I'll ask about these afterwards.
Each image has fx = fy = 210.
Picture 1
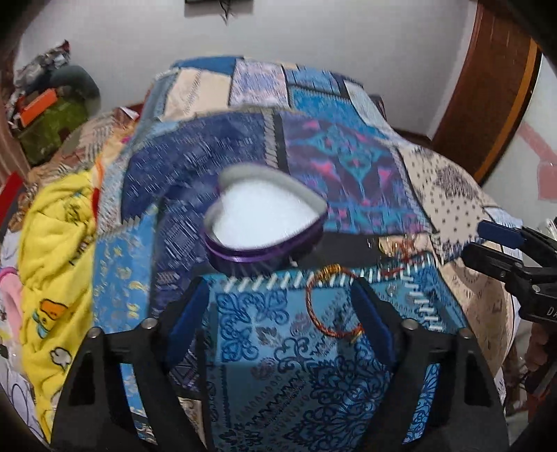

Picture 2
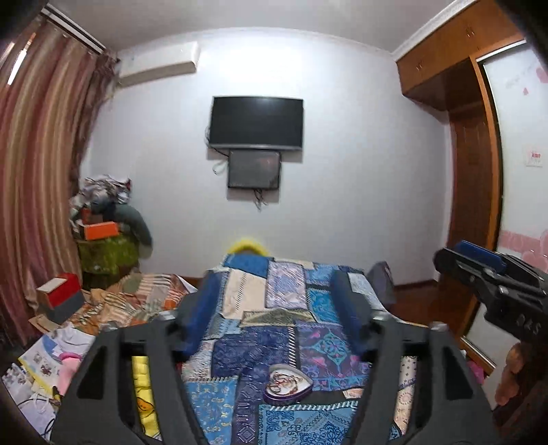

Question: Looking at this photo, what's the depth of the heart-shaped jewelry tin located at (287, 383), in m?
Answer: 0.326 m

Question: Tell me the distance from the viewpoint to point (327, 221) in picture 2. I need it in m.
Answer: 1.718 m

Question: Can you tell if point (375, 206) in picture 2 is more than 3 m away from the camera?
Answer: no

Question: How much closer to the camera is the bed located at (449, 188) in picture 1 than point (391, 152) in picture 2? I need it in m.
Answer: 1.394 m

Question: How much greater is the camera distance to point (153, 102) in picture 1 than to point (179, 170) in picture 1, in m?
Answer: 0.199 m

